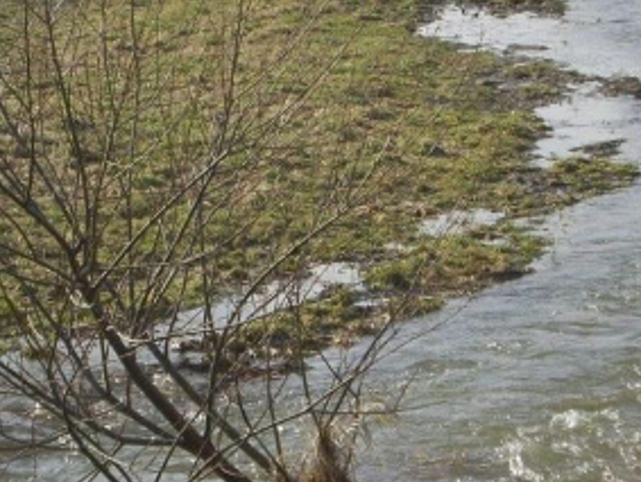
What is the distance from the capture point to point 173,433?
643 cm

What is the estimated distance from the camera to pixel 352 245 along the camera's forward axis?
9.91m

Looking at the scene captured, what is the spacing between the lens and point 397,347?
314 inches

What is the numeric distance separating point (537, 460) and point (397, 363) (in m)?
1.52

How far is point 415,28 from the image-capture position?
16.6 m

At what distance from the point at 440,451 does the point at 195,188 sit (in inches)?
65.7

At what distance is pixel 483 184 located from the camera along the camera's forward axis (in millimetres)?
11234

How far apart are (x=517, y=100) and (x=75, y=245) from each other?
8.43 metres

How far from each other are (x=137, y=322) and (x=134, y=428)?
4.74 ft

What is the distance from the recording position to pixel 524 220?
34.6 feet

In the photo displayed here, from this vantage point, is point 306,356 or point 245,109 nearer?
point 245,109

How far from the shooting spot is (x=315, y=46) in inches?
616

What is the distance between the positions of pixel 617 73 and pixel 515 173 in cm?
391

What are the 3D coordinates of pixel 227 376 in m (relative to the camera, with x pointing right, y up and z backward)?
(-0.40, -0.58, -6.46)

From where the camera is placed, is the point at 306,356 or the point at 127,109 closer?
the point at 306,356

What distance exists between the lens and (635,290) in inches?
355

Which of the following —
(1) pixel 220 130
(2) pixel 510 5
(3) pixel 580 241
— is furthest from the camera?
(2) pixel 510 5

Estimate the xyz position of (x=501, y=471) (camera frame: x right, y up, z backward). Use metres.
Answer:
(0.81, -1.03, -6.77)

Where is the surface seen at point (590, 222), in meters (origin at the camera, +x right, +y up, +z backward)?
(1.87, 0.13, -10.44)

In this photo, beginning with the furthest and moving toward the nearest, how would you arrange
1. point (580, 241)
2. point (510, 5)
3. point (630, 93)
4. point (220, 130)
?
point (510, 5), point (630, 93), point (580, 241), point (220, 130)

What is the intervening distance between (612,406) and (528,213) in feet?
11.3

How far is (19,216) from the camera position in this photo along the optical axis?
946 centimetres

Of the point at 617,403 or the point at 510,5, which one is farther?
the point at 510,5
